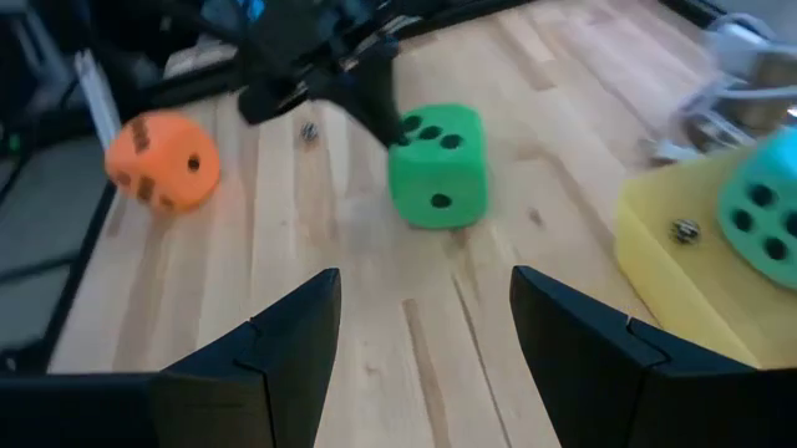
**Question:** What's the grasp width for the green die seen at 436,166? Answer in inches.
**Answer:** I'd say 2.9 inches.

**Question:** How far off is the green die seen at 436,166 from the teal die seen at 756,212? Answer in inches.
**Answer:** Straight line: 8.3 inches.

